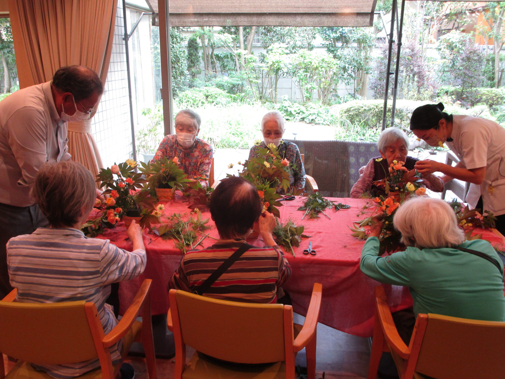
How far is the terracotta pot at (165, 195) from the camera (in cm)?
253.5
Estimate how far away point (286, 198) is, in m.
2.672
